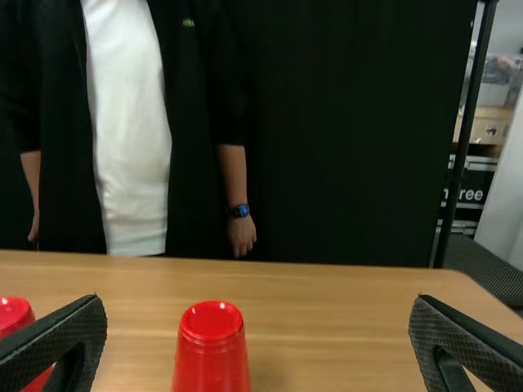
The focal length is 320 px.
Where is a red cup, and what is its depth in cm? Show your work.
Position in the image: (211, 363)
Endpoints: (177, 346), (245, 346)
Apparent size = 245 - 177 = 68 px
Real size ≈ 6.5 cm
Depth = focal length × real size / apparent size = 320 × 6.5 / 68 = 30.6 cm
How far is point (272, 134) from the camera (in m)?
0.768
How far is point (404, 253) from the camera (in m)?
0.850
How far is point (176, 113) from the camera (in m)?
0.634
